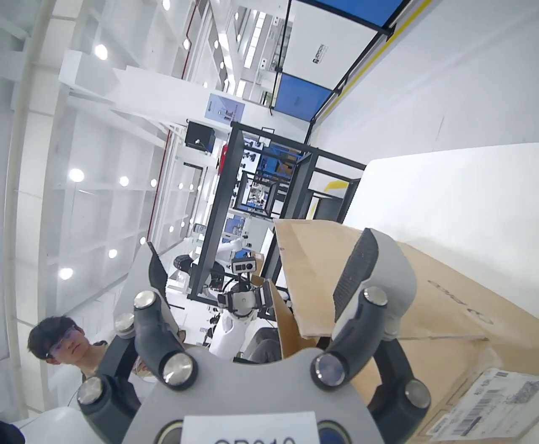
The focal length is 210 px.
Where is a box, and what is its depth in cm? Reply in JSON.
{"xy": [459, 330], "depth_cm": 12.2}
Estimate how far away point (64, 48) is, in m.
2.528
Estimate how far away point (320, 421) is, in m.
0.049
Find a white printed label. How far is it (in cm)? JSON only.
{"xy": [279, 427], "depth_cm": 4.7}
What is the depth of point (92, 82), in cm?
290.6
